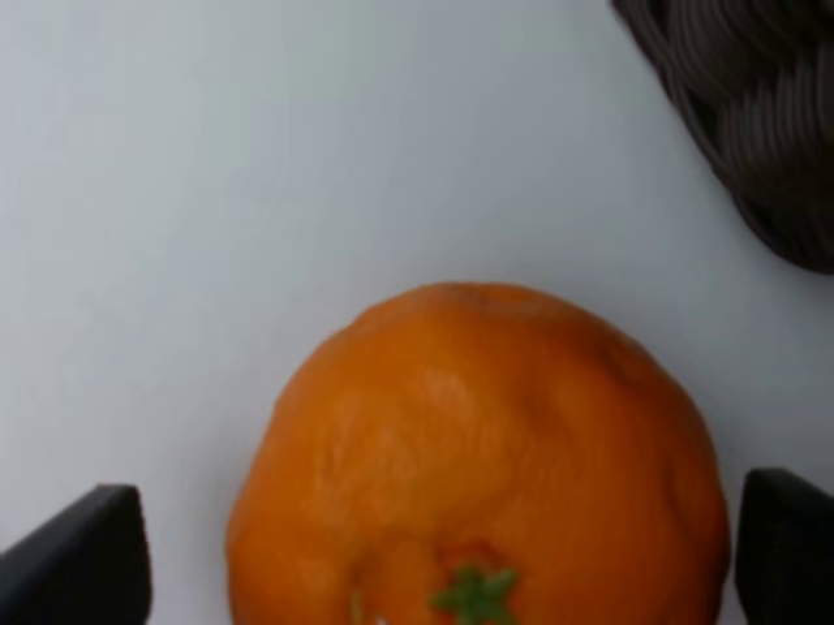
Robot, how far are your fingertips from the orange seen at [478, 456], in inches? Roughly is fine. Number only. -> 1
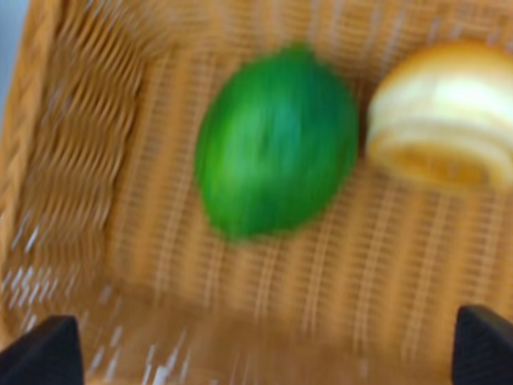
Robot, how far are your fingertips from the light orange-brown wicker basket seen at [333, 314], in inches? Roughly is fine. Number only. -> 6
